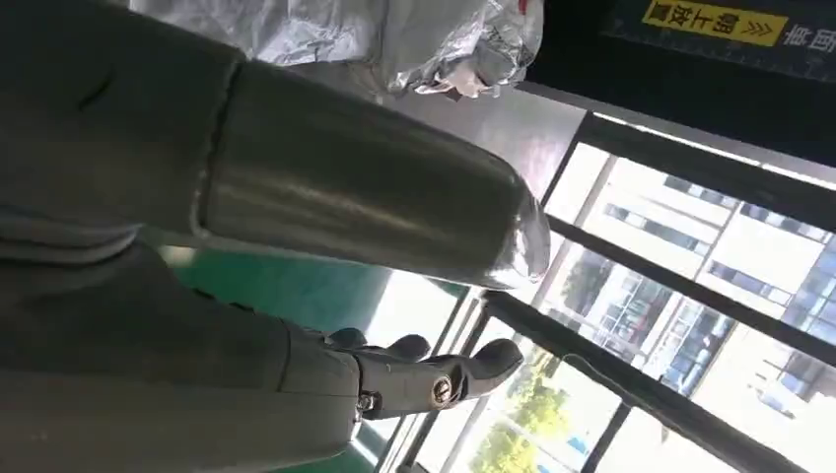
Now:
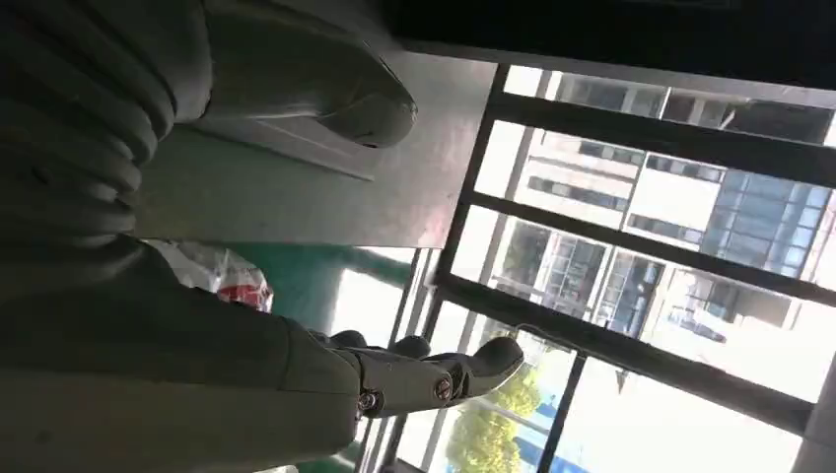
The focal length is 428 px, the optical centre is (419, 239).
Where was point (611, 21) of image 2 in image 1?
[739, 88]
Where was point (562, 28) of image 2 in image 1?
[678, 87]
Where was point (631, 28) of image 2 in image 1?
[762, 99]
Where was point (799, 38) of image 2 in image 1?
out of view
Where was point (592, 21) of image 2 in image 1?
[715, 85]
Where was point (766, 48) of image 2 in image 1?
out of view
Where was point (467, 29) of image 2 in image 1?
[570, 71]
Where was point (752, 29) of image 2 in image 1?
out of view
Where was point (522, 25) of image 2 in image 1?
[632, 76]
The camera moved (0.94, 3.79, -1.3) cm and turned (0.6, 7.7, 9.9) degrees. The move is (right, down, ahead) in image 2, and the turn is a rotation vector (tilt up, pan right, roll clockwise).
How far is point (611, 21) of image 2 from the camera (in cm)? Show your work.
Match in image 1: (739, 88)
Lens distortion: small
With the camera's turn undone = (739, 88) rotated by (-0.6, -7.7, -9.9) degrees = (630, 61)
Shift in y = 61 − 21 = 40 px
Pixels from centre = 61 − 239 = -178 px
Depth = (focal length × move down − pixels from centre × move ahead) ÷ shift = (428 × 3.79 − (-178) × (-1.3)) ÷ 40 = (1622.12 − 231.4) ÷ 40 = 1390.72 ÷ 40 = 34.8 cm
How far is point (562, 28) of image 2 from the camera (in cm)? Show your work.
Match in image 1: (678, 87)
Lens distortion: small
With the camera's turn undone = (678, 87) rotated by (-0.6, -7.7, -9.9) degrees = (578, 67)
Shift in y = 67 − 28 = 39 px
Pixels from centre = 67 − 239 = -172 px
Depth = (focal length × move down − pixels from centre × move ahead) ÷ shift = (428 × 3.79 − (-172) × (-1.3)) ÷ 39 = (1622.12 − 223.6) ÷ 39 = 1398.52 ÷ 39 = 35.9 cm
